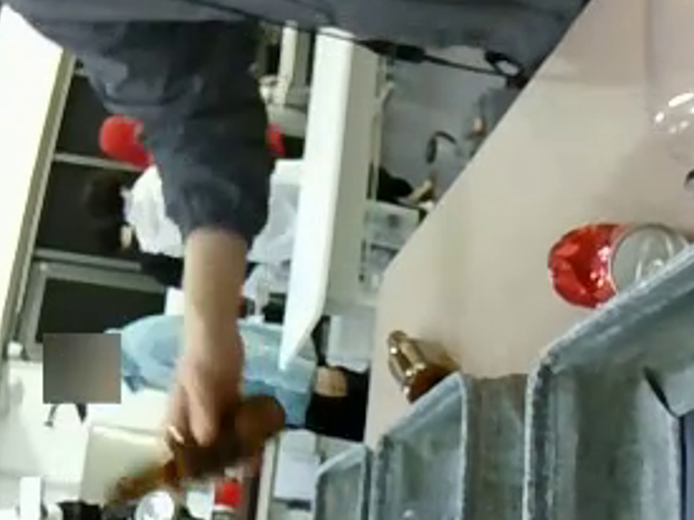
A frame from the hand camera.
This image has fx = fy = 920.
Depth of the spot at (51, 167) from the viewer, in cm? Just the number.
578.1

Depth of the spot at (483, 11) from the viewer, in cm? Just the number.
78.1

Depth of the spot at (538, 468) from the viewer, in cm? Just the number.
49.3

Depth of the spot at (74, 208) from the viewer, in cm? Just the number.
577.3

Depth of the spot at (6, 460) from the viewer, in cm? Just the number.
555.5

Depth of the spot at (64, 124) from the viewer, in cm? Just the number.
583.6

